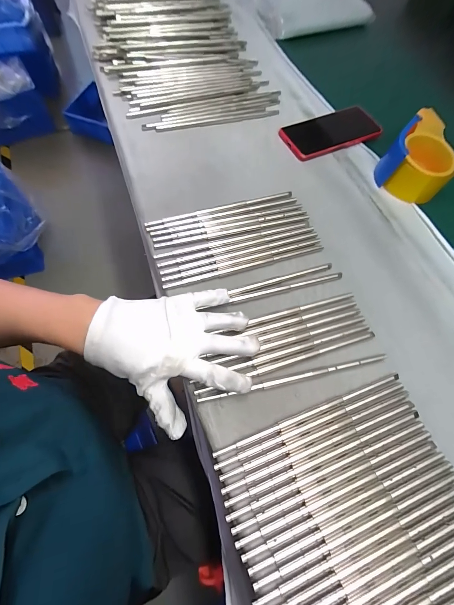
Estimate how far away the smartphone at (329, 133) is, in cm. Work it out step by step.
Edges: (287, 146), (374, 120)
Physical size across the line of sight ≈ 15.5 cm
Apparent size = √((374 − 287)² + (146 − 120)²) = 91 px
Focal length ≈ 290 px
Depth = focal length × physical size / apparent size = 290 × 15.5 / 91 = 49.4 cm
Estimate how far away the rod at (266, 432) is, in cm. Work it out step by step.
Edges: (213, 458), (398, 376)
Physical size across the line of sight ≈ 20.5 cm
Apparent size = √((398 − 213)² + (458 − 376)²) = 202 px
Depth = focal length × physical size / apparent size = 290 × 20.5 / 202 = 29.4 cm
